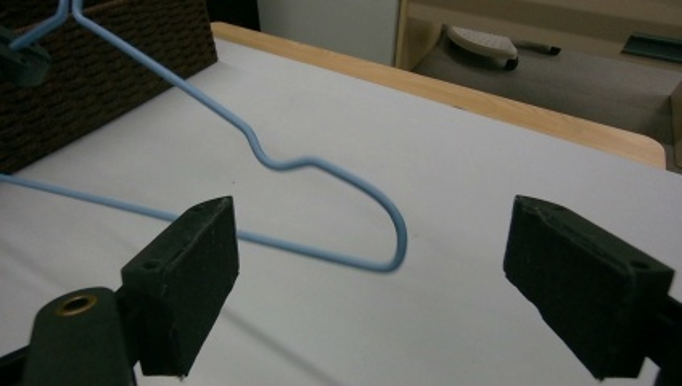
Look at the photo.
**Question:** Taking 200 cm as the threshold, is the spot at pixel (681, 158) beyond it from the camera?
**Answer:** No

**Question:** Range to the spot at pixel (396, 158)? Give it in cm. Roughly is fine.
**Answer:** 39 cm

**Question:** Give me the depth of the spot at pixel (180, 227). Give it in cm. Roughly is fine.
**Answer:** 8 cm

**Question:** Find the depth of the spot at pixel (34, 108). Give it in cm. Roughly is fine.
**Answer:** 37 cm

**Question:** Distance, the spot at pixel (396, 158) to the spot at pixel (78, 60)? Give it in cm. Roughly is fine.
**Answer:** 37 cm

